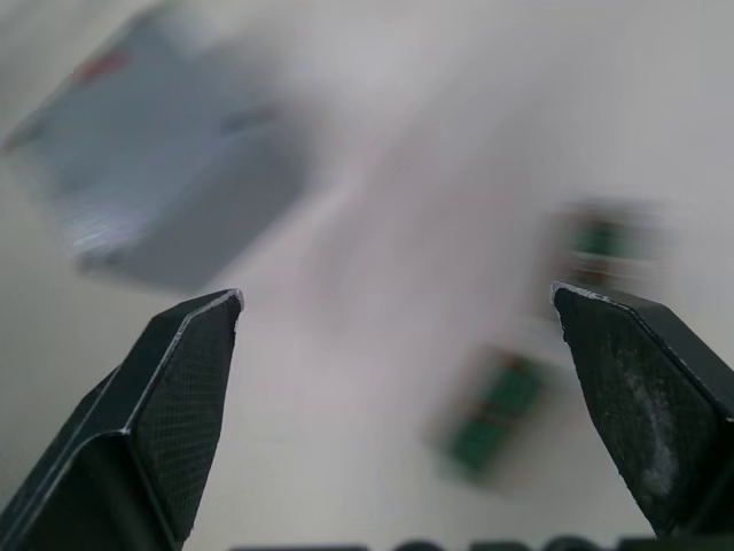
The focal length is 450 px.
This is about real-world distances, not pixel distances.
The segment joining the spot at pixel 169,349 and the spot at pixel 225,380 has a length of 2.7 centimetres.
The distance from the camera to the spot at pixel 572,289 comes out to 9.7 centimetres.
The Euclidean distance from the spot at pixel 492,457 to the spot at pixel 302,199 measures 12.8 centimetres.
